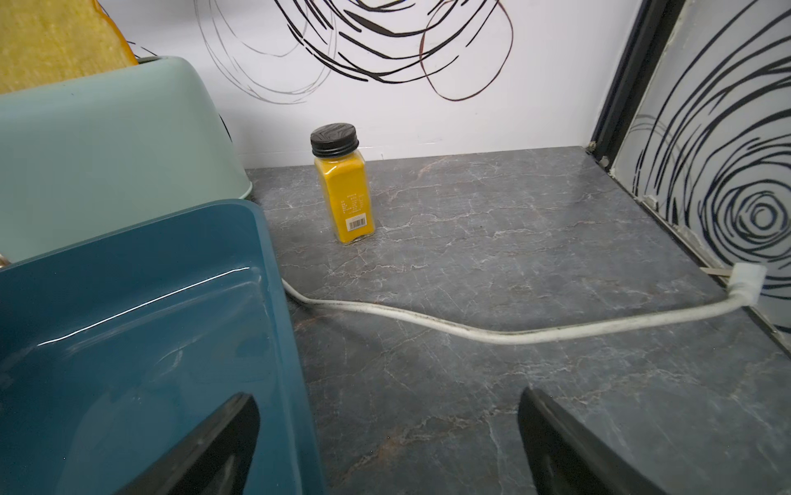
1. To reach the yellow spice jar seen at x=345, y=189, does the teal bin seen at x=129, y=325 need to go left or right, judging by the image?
Right.
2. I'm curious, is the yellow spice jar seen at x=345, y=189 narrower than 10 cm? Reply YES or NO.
YES.
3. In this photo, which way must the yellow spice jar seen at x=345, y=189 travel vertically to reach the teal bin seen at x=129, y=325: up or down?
Down.
